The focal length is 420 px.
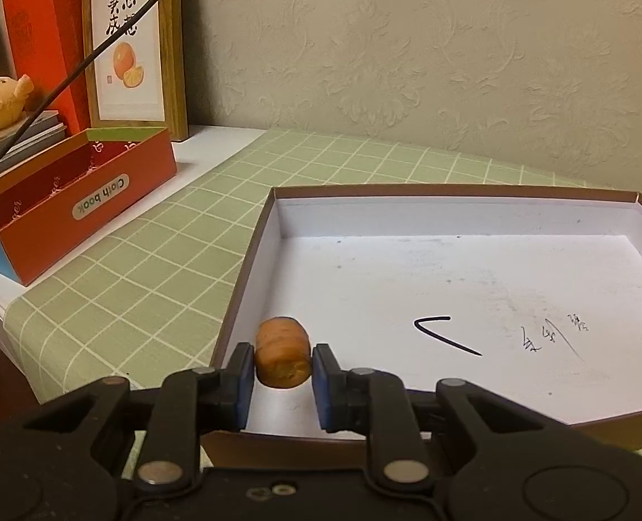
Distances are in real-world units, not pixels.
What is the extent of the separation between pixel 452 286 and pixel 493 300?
0.031m

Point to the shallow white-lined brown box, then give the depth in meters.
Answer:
(463, 278), 0.283 meters

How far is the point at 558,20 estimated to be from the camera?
342mm

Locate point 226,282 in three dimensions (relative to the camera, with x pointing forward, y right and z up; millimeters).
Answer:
(295, -68, -16)

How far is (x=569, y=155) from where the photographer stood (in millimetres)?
418

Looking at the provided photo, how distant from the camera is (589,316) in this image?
0.792 feet

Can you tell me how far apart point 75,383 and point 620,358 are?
13.72 inches

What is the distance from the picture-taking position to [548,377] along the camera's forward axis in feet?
0.679

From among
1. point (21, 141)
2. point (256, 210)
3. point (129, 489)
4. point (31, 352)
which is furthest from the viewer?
point (21, 141)

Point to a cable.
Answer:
(80, 69)

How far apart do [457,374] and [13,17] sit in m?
0.965

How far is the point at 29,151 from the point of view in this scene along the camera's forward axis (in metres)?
0.602

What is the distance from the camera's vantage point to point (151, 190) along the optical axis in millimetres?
438

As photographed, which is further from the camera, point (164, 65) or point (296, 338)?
point (164, 65)

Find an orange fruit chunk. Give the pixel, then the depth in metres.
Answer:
(282, 359), 0.147 metres

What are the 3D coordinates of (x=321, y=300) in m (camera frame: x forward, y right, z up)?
(0.277, 0.000, -0.027)

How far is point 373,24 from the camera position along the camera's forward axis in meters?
0.444

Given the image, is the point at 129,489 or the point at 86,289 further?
the point at 86,289

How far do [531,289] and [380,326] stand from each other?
0.115 metres

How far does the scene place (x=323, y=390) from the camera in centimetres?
11.3

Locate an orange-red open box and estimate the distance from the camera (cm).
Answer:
(71, 205), 33.7 cm
